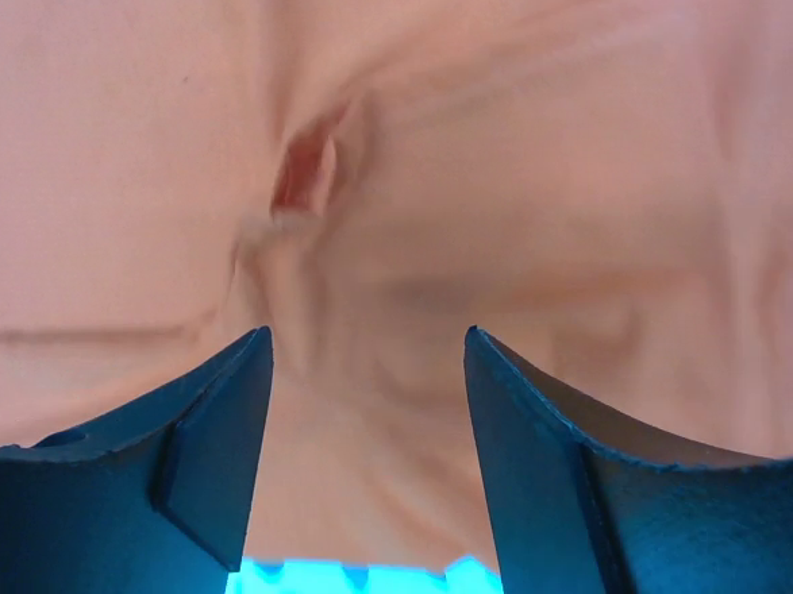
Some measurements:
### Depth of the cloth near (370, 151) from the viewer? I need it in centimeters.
About 17.9 cm.

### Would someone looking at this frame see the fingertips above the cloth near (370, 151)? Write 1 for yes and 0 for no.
0.

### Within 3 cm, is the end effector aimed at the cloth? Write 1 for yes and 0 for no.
1

